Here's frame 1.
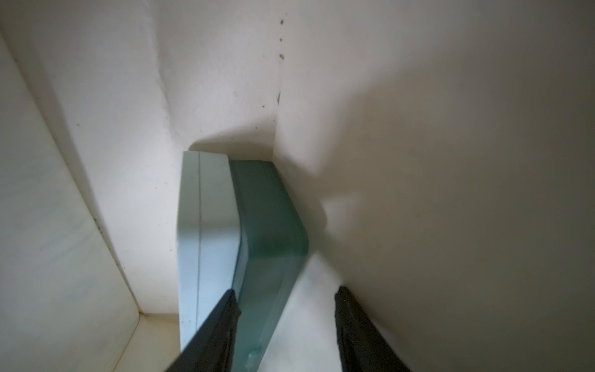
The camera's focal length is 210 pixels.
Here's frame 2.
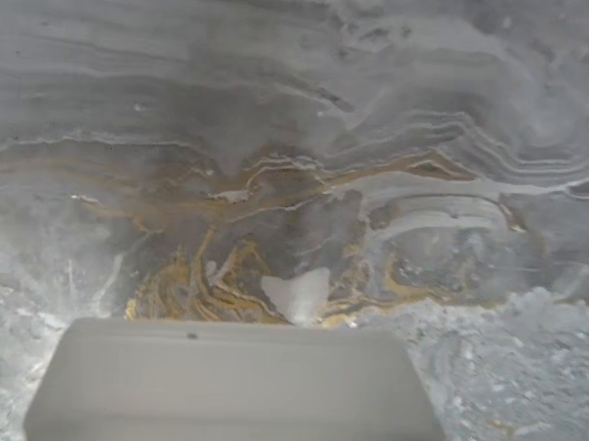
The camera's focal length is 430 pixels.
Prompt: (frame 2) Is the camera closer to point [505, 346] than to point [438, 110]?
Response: Nope

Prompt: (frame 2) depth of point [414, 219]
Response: 0.135 m

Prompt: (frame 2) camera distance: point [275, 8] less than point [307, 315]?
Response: Yep

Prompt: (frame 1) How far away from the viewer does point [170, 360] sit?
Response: 0.268 m

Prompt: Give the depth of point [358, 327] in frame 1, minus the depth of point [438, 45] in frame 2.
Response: -0.050 m

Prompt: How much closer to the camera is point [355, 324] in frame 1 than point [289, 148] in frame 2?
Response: 0.047 m

